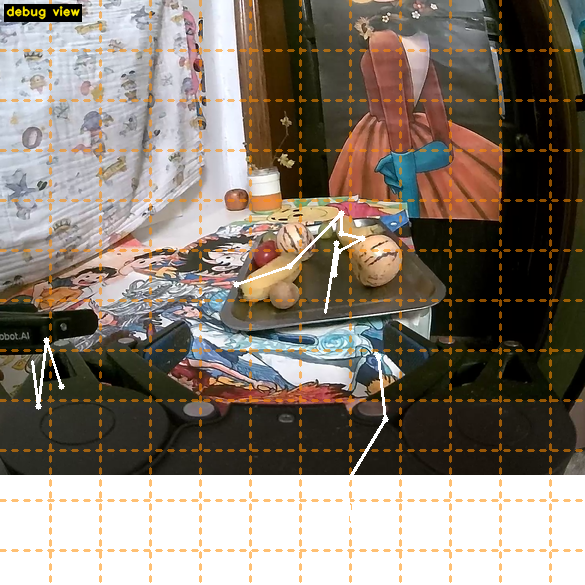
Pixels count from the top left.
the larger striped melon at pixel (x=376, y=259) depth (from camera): 26.8 centimeters
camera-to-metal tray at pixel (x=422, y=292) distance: 25.8 centimeters
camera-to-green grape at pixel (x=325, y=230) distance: 46.0 centimeters
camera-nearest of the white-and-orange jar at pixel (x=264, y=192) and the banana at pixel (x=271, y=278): the banana
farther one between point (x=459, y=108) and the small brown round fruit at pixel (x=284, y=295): point (x=459, y=108)
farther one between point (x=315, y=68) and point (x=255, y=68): point (x=315, y=68)
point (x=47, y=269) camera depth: 34.1 centimeters
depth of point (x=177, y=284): 34.8 centimeters
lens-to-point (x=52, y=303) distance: 29.5 centimeters
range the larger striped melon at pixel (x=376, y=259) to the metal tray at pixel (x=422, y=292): 5.6 centimeters
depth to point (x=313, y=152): 97.6 centimeters
